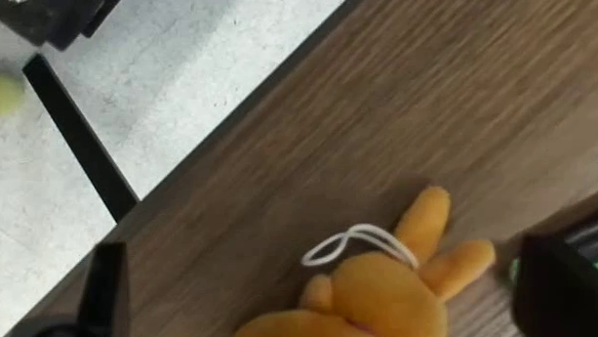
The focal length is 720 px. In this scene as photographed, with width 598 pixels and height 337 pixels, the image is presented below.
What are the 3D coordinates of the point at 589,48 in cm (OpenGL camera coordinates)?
(8.8, 3.7, -23.5)

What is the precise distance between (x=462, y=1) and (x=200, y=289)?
0.394 ft

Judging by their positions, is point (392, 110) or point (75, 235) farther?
point (75, 235)

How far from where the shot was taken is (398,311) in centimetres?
20.9

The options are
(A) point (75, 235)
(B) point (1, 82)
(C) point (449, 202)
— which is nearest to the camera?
(C) point (449, 202)

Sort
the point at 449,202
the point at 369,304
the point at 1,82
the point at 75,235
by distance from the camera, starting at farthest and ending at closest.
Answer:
the point at 75,235 > the point at 1,82 > the point at 449,202 > the point at 369,304

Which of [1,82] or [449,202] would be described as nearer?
[449,202]

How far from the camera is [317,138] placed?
22.5 centimetres

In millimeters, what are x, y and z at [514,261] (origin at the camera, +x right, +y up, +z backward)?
(71, -31, -251)

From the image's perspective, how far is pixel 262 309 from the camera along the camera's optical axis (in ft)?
0.778

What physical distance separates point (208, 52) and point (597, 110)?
0.666 metres

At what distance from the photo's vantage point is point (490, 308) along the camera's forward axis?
0.831 feet

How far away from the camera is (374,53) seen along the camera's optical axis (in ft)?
0.724

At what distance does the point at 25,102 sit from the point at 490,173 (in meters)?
0.771

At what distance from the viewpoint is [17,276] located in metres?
0.956

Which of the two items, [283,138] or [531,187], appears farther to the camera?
[531,187]

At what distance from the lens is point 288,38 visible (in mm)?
880

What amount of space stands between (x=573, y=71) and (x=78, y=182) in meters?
0.795

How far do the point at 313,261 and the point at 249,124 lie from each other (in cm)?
5.0

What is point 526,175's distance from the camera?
0.243 metres

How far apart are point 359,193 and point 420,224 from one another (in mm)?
21

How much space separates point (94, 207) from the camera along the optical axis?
95.0 cm

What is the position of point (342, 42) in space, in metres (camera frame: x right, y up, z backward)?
(0.012, 0.037, -0.218)
